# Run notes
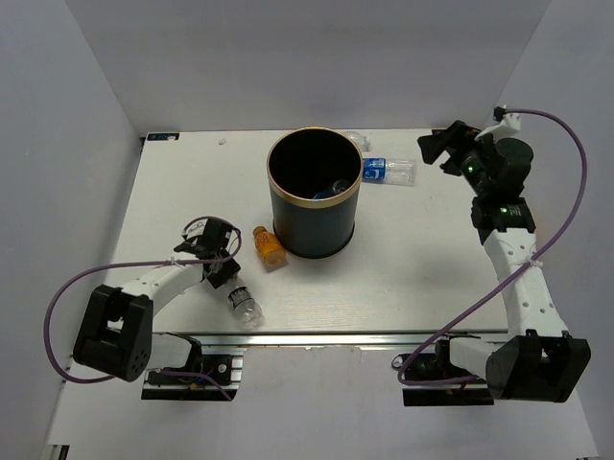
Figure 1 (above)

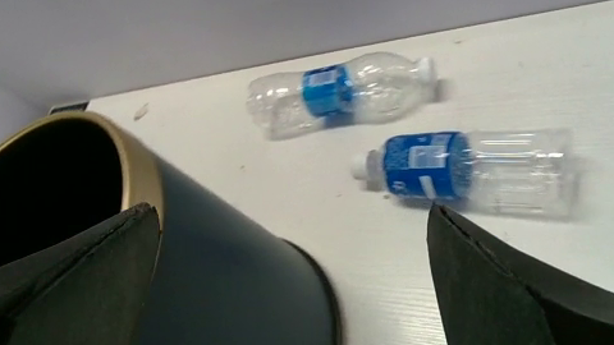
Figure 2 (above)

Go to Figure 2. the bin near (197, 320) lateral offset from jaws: Left: 7 cm.
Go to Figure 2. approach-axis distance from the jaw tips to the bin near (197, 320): 4 cm.
